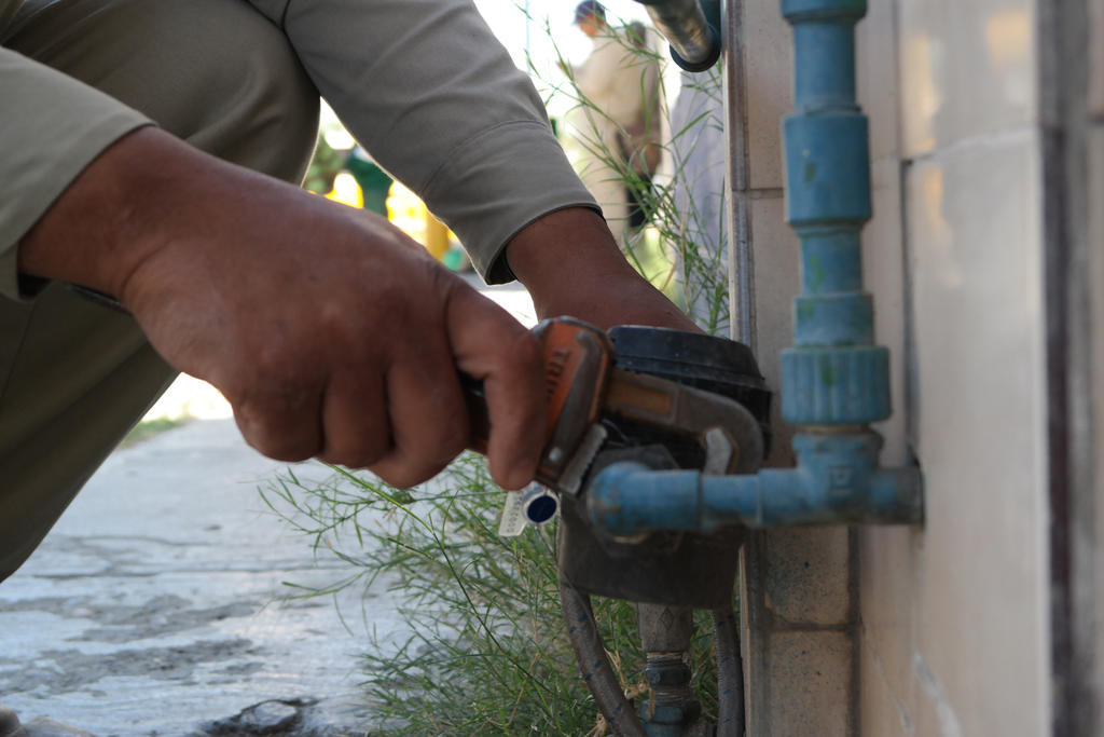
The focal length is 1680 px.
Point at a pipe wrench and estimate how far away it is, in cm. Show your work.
Position in the image: (616, 401)
Edges: (461, 381), (762, 434)
Apparent span = sqrt((762 - 461)**2 + (434 - 381)**2) = 306 px
Real span ~ 15.6 cm
Distance from the camera = focal length * real span / apparent span = 1680 * 15.6 / 306 = 85.6 cm
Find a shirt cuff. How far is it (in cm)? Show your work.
Position in the image: (504, 189)
Edges: (453, 231), (559, 142)
Apparent span = sqrt((559 - 453)**2 + (231 - 142)**2) = 138 px
Real span ~ 9.2 cm
Distance from the camera = focal length * real span / apparent span = 1680 * 9.2 / 138 = 112.0 cm
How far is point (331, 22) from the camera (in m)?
1.18
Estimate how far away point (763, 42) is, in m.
0.98
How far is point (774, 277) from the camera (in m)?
0.98
